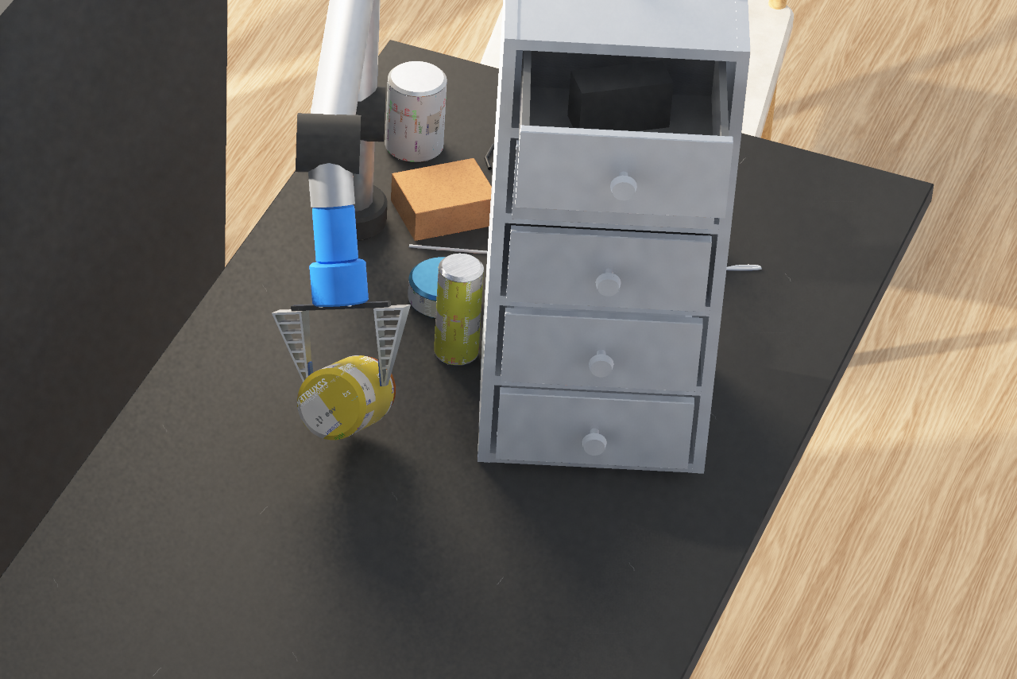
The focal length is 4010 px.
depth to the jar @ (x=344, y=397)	4.50 m
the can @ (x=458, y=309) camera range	4.68 m
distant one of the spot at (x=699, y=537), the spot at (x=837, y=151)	the spot at (x=837, y=151)
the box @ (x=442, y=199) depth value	4.92 m
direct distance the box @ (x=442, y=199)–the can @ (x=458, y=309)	0.28 m
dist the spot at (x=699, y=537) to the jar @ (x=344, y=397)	0.43 m
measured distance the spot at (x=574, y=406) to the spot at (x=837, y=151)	2.25 m
